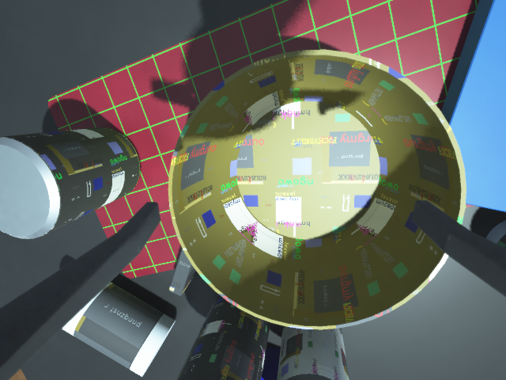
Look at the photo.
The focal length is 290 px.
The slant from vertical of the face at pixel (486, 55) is 90°.
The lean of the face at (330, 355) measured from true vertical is 0°.
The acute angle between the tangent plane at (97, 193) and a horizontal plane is 90°.
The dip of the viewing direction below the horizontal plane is 71°.
